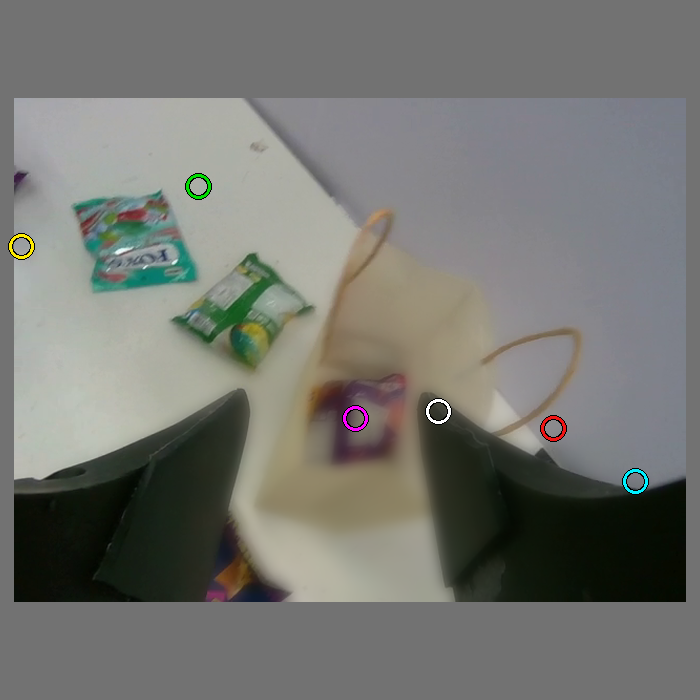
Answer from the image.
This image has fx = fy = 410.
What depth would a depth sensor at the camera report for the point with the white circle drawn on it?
Approximately 4.8 inches.

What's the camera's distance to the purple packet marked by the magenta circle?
It's about 18.2 inches away.

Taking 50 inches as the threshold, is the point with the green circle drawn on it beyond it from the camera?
no

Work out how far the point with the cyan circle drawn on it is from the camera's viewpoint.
About 21.6 inches.

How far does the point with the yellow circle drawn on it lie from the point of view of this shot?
Around 22.2 inches.

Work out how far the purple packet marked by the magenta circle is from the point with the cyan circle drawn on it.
I'd say 15.7 inches.

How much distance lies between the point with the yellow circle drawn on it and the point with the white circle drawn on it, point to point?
roughly 26.5 inches

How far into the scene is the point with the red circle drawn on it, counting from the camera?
I'd estimate 24.0 inches.

